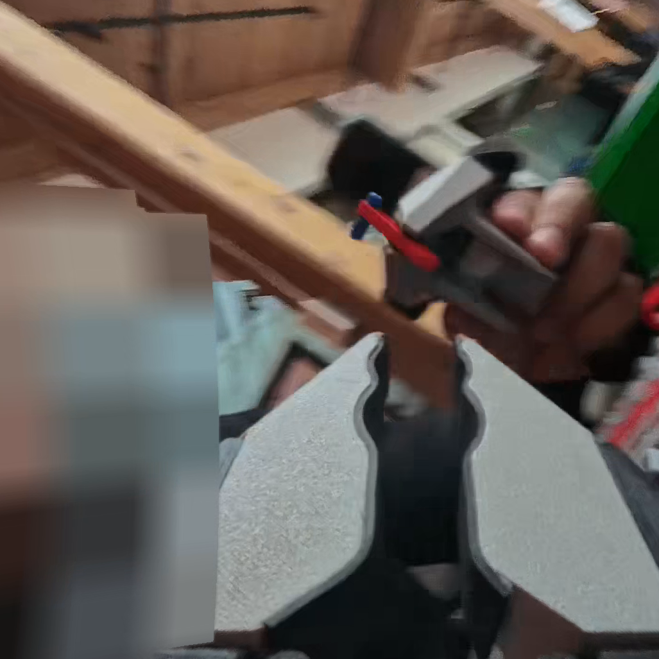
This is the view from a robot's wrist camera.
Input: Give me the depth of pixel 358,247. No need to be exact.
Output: About 1.24 meters.
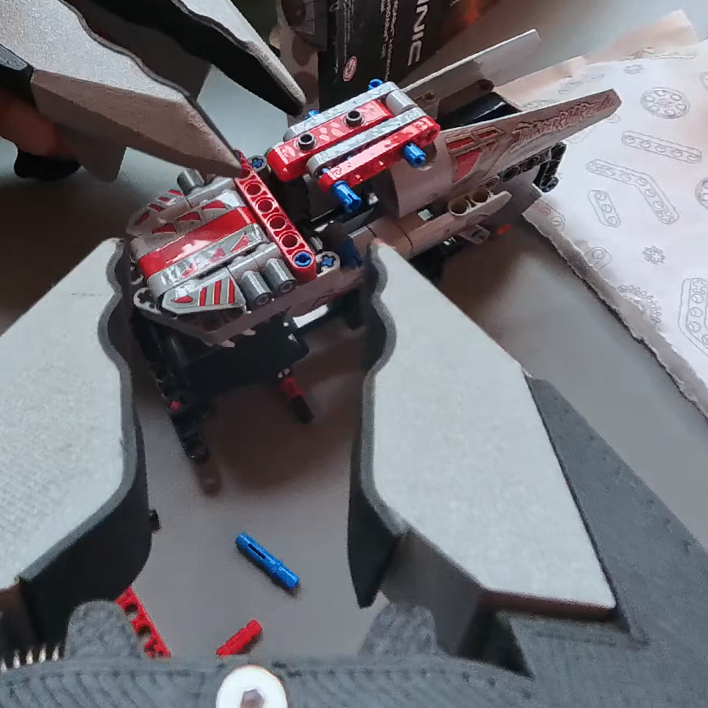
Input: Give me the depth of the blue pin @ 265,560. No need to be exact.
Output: About 0.20 meters.
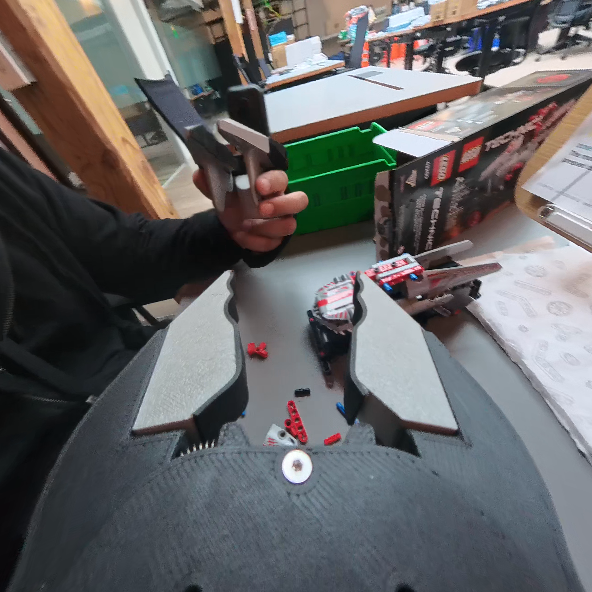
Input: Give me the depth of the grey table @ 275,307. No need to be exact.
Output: About 0.35 meters.
